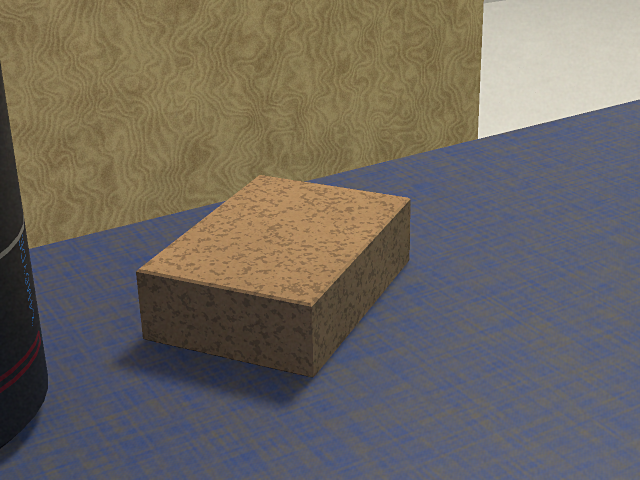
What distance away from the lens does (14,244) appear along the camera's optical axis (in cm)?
31.8

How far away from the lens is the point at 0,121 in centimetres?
30.5

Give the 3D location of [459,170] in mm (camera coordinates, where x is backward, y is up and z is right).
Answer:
(-529, 34, 67)

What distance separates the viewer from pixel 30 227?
73.1 centimetres

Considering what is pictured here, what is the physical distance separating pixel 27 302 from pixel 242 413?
2.97 inches

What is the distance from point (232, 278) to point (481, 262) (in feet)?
0.386

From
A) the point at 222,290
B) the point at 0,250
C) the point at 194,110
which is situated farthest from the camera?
the point at 194,110

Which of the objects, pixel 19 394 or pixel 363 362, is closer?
pixel 19 394

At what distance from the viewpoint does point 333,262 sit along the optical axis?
37.9cm

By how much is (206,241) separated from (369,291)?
6.2 cm

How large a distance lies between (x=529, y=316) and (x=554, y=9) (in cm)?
316.1

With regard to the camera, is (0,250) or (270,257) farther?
(270,257)

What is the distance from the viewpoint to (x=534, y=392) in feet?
1.164

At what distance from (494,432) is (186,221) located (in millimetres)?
196

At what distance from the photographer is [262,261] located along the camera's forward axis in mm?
381

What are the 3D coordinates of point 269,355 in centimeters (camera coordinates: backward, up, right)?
(-36.8, -3.9, -1.7)

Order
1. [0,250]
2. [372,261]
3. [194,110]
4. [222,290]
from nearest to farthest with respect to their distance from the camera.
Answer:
[0,250]
[222,290]
[372,261]
[194,110]

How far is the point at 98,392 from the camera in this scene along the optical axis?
36.0 cm

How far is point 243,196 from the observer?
43.3 cm

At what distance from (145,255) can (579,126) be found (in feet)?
0.838

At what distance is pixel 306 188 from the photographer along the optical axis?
43.9cm

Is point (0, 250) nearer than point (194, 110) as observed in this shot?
Yes

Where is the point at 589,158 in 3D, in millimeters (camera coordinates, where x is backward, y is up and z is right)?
(-539, 40, 133)
